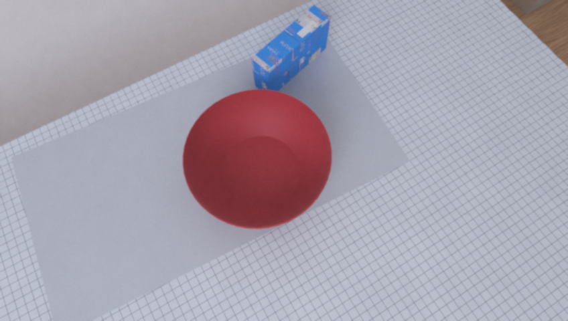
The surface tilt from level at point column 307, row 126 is 63 deg.
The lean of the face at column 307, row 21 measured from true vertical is 90 deg.
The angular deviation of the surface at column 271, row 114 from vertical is 34 deg.
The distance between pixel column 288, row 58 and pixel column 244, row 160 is 5.9 inches.
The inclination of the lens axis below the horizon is 69 deg.
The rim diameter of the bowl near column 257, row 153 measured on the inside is 6.9 inches.
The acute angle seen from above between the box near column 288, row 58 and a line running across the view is 46 deg.
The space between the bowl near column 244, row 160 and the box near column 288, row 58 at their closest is 1.0 inches.
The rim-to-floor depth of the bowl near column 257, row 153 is 2.5 inches.
